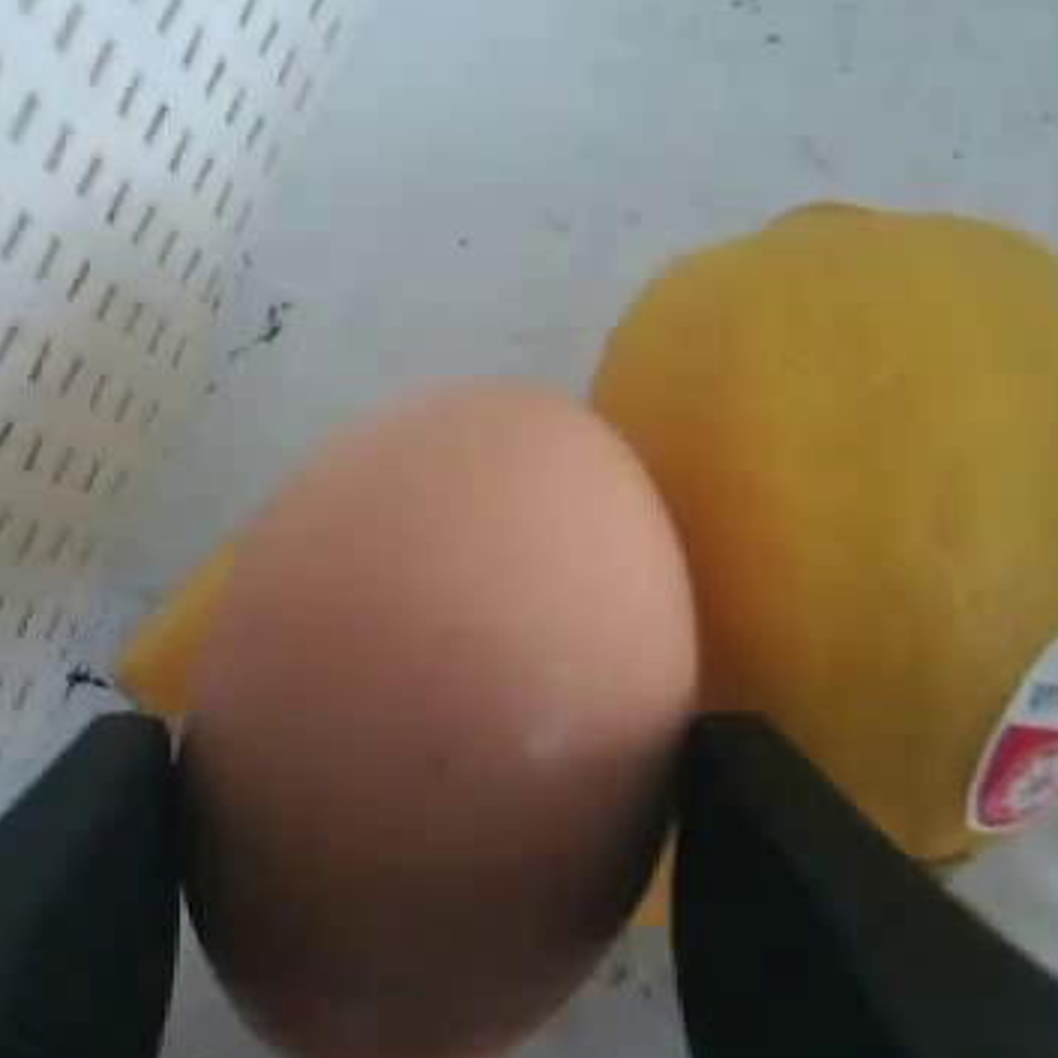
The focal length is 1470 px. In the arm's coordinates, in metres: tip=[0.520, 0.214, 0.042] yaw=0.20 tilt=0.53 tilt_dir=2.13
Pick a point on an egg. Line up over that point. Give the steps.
Egg: at (442, 624)
Where the gripper would land: (413, 804)
Gap right in the image ≈ 0.005 m
Gap up in the image ≈ 0.014 m
Image right, in the arm's axes = (cos(yaw), sin(yaw)) = (cos(0.20), sin(0.20)) = (0.980, 0.199)
Image up, in the arm's axes = (-sin(yaw), cos(yaw)) = (-0.199, 0.980)
Move = gap right · image right + gap up · image up = 0.005 · (0.980, 0.199) + 0.014 · (-0.199, 0.980) = (0.002, 0.015) m
New position = tip + move = (0.520, 0.214) + (0.002, 0.015) = (0.522, 0.229) m
Distance to move = √(0.002² + 0.015²) = 0.015 m
Lined up before moving (within 0.02 m)? 0.015 < 0.02, so yes
